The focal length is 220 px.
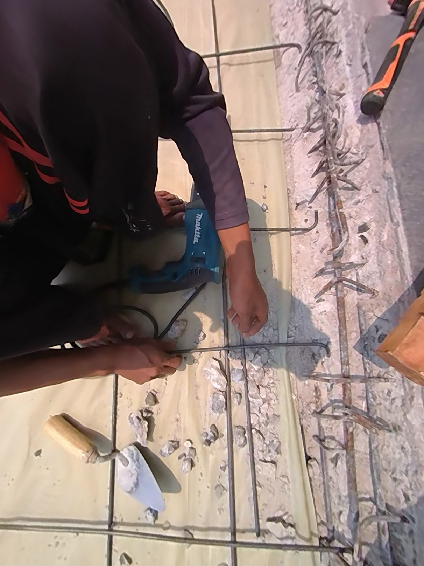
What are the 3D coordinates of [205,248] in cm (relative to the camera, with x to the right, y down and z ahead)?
(-1.2, -6.6, 42.8)

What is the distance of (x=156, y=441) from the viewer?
43.6 cm

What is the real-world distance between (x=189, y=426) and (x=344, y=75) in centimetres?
80.9

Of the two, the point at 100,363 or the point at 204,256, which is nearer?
the point at 100,363

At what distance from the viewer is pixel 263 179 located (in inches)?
21.75

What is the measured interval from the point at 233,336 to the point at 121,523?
39.2 cm

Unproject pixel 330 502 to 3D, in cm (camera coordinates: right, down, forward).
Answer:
(21.8, 40.4, 40.7)

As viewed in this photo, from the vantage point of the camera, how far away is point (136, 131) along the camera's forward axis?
8.21 inches

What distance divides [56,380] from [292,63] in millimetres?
887

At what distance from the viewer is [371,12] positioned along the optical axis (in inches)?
18.15

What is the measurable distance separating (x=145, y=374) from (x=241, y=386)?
0.653ft

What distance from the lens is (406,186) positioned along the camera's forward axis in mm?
375

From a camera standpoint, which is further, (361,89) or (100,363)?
(361,89)

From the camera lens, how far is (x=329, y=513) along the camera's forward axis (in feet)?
1.343

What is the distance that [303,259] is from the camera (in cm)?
49.8

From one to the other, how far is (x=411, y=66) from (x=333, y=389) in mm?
642

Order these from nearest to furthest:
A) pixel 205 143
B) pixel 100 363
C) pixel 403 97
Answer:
pixel 205 143, pixel 100 363, pixel 403 97

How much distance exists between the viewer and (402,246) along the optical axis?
0.358 m

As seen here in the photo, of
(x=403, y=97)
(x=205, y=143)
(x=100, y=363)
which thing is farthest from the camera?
(x=403, y=97)

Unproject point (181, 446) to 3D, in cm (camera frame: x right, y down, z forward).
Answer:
(-6.0, 32.0, 43.2)

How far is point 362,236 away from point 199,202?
1.055 ft

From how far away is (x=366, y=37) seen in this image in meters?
0.448

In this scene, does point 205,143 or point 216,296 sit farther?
point 216,296
